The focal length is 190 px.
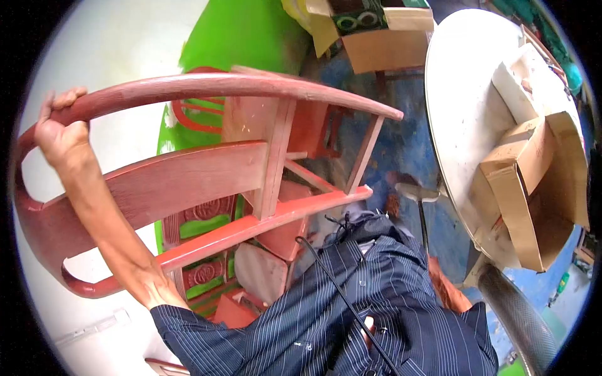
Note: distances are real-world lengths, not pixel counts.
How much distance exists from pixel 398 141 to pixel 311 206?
37.00 inches

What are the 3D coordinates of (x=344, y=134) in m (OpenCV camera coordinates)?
(0.236, -0.390, 1.255)

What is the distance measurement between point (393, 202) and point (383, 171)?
21.5cm

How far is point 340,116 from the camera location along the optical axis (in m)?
1.137

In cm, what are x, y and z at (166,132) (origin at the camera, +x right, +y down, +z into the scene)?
(-59.4, -24.9, 60.9)

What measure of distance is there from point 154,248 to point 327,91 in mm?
1014

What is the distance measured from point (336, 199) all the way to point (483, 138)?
0.571m

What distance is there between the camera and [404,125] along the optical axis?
109.8 centimetres

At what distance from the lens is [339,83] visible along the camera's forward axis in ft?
3.961

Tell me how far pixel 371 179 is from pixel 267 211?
977 millimetres

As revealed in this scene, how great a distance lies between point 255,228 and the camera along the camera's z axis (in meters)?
0.388

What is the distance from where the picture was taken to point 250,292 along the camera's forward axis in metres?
1.209

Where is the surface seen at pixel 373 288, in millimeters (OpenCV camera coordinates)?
(108, 163, 285)

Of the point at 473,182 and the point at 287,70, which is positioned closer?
the point at 473,182

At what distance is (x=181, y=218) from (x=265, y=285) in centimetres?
69.7

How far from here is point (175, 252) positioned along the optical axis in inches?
10.76

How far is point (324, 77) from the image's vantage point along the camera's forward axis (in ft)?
3.886

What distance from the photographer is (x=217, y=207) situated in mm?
967

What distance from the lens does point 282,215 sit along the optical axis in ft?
1.433

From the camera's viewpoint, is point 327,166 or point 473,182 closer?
point 473,182
